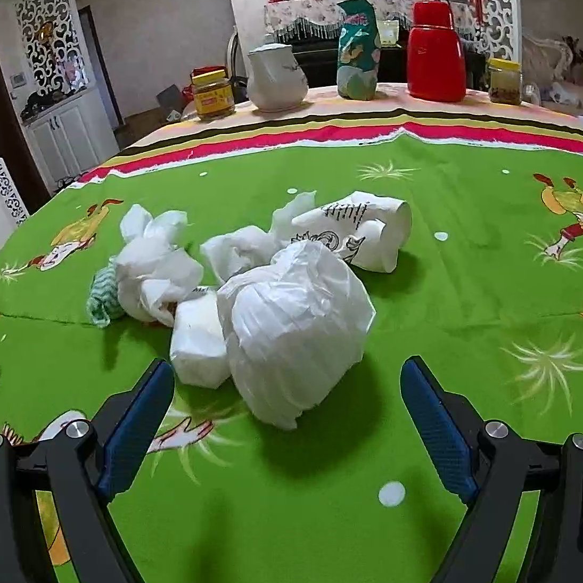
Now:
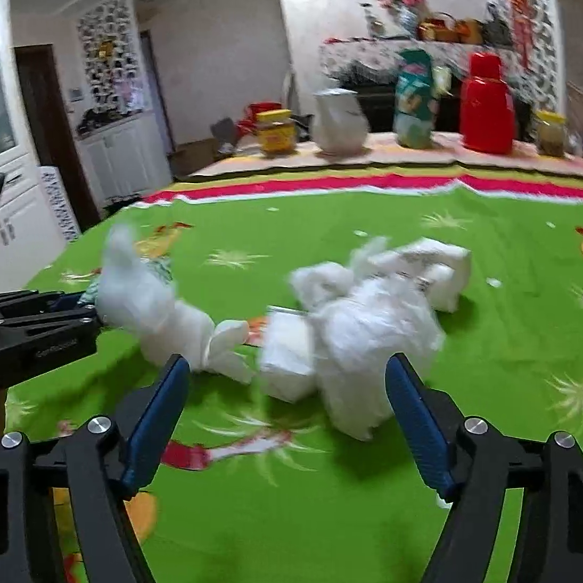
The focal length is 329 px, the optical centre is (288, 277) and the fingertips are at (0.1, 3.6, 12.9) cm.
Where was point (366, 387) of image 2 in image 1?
[276, 374]
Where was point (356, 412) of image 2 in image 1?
[271, 401]
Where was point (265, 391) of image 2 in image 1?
[182, 379]
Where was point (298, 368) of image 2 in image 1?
[215, 351]
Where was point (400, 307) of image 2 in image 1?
[320, 281]
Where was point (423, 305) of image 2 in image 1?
[349, 278]
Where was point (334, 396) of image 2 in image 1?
[243, 385]
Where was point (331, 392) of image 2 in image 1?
[240, 381]
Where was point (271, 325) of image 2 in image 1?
[181, 305]
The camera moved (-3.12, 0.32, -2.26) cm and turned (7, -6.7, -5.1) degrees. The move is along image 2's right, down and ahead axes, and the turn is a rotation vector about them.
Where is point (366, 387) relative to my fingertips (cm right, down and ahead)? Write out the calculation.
Same point in image 1: (276, 374)
Lens distortion: too large to triangulate
Estimated depth ≈ 14.3 cm
Right of the camera ≈ 3.6 cm
Down from the camera ≈ 5.1 cm
From the fingertips = (right, down, depth) − fingertips = (3.6, 5.1, 14.3) − (0.1, 3.6, 12.9) = (3.5, 1.5, 1.4) cm
Between the fingers? maybe
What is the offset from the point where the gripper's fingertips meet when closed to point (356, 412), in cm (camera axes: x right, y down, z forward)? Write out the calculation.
Same point in image 1: (271, 401)
Lens distortion: too large to triangulate
Estimated depth ≈ 15.1 cm
Right of the camera ≈ 3.4 cm
Down from the camera ≈ 6.7 cm
From the fingertips = (right, down, depth) − fingertips = (3.4, 6.7, 15.1) − (0.1, 3.6, 12.9) = (3.3, 3.1, 2.2) cm
Between the fingers? no
